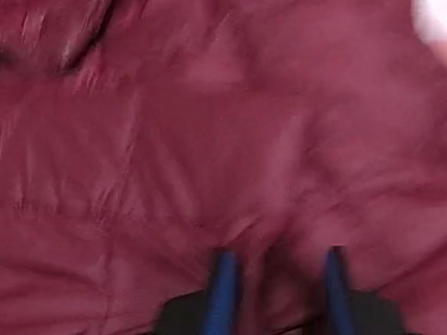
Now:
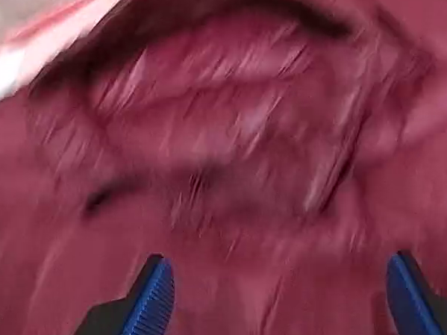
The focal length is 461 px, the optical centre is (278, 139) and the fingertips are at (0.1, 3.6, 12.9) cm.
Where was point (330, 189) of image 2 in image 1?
[80, 50]
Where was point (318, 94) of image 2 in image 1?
out of view
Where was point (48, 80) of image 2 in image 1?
out of view
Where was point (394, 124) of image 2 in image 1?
[137, 6]
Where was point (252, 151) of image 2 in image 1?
[30, 33]
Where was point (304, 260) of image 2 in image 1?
[51, 93]
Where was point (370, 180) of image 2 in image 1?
[111, 43]
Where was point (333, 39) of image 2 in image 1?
out of view
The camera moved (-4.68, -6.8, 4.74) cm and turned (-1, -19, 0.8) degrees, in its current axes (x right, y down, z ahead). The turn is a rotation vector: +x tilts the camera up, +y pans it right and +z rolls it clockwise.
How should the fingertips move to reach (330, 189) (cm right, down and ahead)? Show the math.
Match in image 1: (80, 50)
Lens distortion: noticeable, but triangulation still works here
With the camera's turn undone = (80, 50) rotated by (1, 19, -0.8) degrees = (242, 51)
Disparity in y = 51 − 189 = -138 px
Pixels from centre = 51 − 139 = -88 px
Depth = (focal length × move down − pixels from centre × move ahead) / disparity = (461 × (-6.8) − (-88) × 4.74) / (-138) = (-3134.8 − (-417.12)) / (-138) = -2717.68 / (-138) = 19.7 cm
Right of the camera = (x − centre x) × depth / focal length = (330 − 278) × 19.7 / 461 = 2.2 cm
Down from the camera = (y − centre y) × depth / focal length = (189 − 139) × 19.7 / 461 = 2.1 cm
From the fingertips = (right, down, depth) − fingertips = (2.2, 2.1, 19.7) − (0.1, 3.6, 12.9) = (2.1, -1.5, 6.8) cm
If I closed now, would that point be between the fingertips? no
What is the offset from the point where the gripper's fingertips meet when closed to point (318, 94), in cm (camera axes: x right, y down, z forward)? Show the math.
Match in image 1: out of view, so can't triangulate
Depth ≈ 19.9 cm
Right of the camera = (x − centre x) × depth / focal length = (318 − 278) × 19.9 / 461 = 1.7 cm
Down from the camera = (y − centre y) × depth / focal length = (94 − 139) × 19.9 / 461 = -1.9 cm
From the fingertips = (right, down, depth) − fingertips = (1.7, -1.9, 19.9) − (0.1, 3.6, 12.9) = (1.6, -5.5, 7.0) cm
If I closed now, would that point be between the fingertips? no
